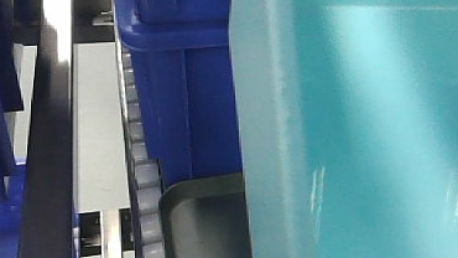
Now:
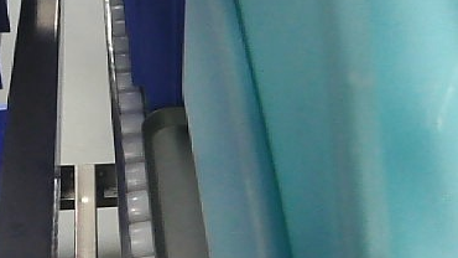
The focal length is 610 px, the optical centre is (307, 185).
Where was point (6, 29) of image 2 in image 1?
[20, 107]
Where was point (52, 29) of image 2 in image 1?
[66, 106]
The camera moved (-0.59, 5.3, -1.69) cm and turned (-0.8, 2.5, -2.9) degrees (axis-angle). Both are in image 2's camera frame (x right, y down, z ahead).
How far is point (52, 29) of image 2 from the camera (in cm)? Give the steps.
In image 1: (66, 106)
Lens distortion: small
Corrected for the turn = (66, 106) rotated by (0.8, -2.5, 2.9) degrees = (39, 83)
Shift in y = 83 - 29 = 54 px
Pixels from centre = 83 - 185 = -102 px
Depth = (focal length * move down - pixels from centre * move ahead) / shift = (610 * 5.3 - (-102) * (-1.69)) / 54 = (3233 - 172.38) / 54 = 3060.62 / 54 = 56.7 cm
